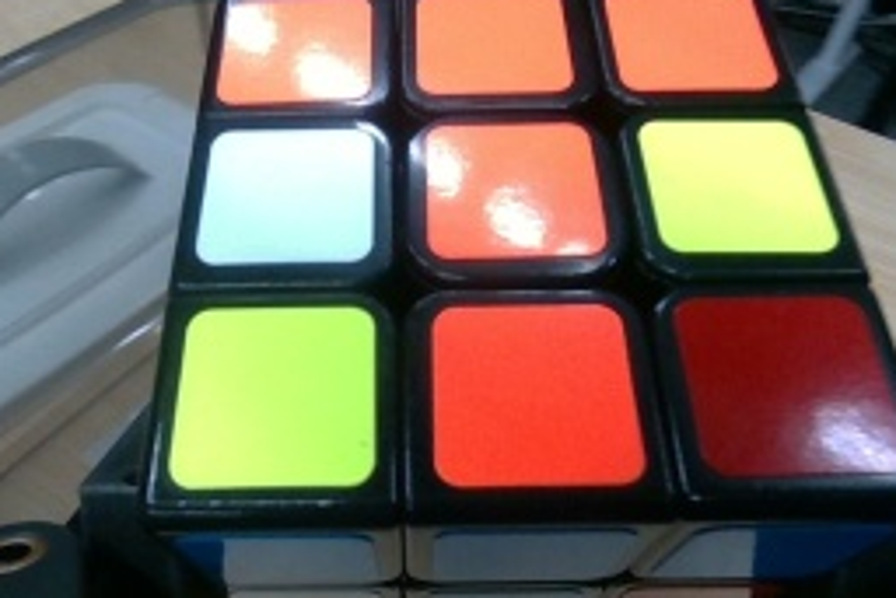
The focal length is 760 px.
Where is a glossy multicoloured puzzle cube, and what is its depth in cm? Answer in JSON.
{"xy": [537, 424], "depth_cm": 6.4}
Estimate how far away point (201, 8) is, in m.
0.280
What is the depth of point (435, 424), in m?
0.064
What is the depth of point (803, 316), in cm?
6.8
